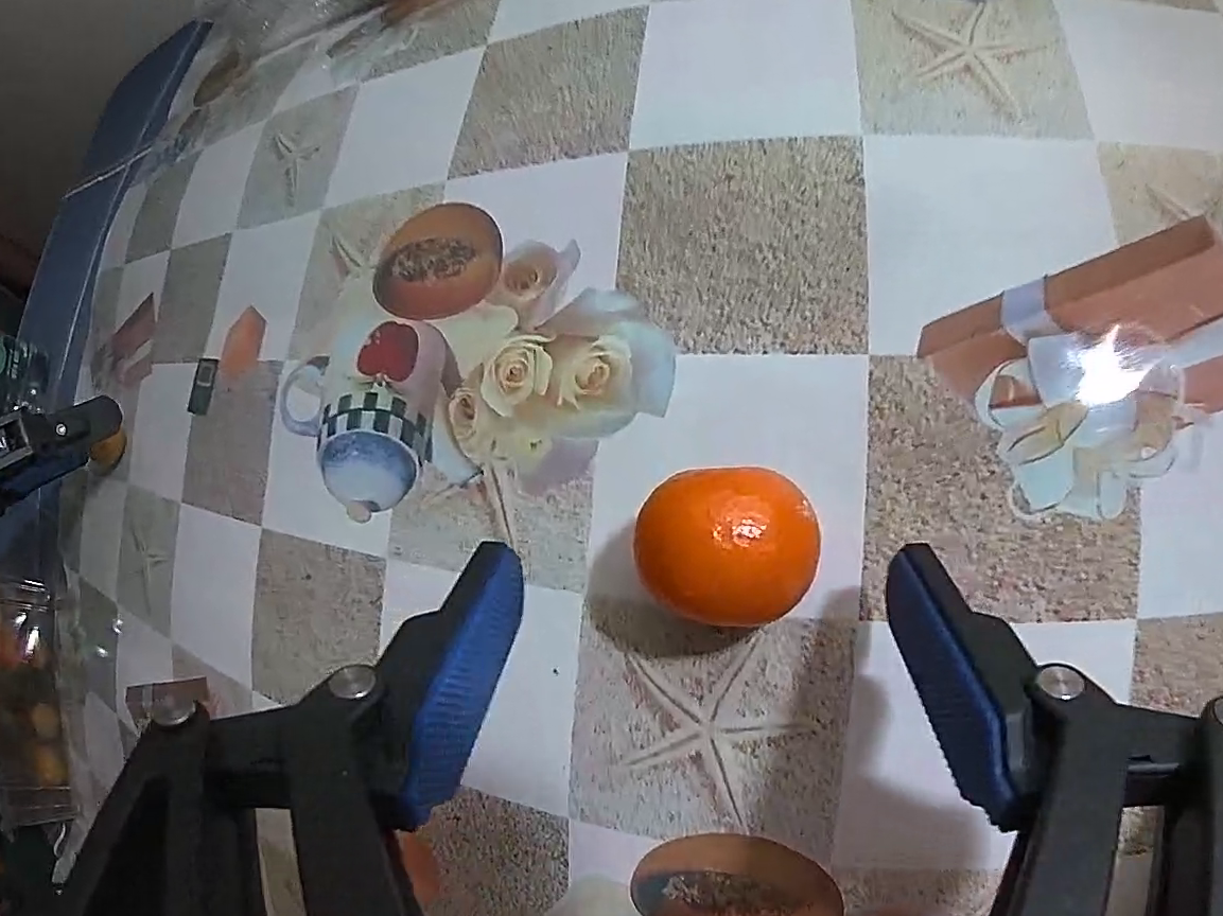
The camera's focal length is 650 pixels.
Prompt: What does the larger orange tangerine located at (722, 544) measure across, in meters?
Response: 0.036 meters

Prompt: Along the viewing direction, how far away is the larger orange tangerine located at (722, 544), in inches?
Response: 4.5 inches

